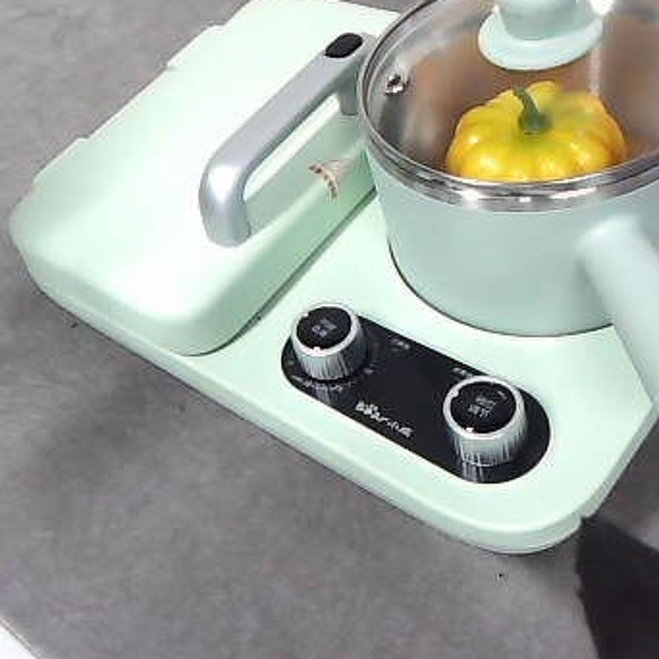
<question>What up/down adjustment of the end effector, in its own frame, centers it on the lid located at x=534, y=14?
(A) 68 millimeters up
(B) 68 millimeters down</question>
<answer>(A)</answer>
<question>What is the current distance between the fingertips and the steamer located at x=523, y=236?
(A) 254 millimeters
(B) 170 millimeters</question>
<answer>(A)</answer>
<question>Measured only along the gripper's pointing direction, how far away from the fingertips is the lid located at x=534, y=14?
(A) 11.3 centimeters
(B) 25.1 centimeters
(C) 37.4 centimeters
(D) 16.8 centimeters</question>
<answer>(B)</answer>
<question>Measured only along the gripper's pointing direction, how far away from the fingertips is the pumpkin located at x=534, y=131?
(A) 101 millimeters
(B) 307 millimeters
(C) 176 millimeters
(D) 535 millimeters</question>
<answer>(B)</answer>
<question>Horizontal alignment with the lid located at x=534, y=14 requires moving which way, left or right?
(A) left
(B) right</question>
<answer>(B)</answer>
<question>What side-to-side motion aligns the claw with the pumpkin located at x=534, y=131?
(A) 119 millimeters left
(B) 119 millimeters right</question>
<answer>(B)</answer>
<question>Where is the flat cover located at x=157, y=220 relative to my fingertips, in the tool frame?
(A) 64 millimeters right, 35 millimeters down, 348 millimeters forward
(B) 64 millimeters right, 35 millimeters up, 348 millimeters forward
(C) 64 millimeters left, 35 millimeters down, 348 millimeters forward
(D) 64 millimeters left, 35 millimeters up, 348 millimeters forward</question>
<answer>(C)</answer>
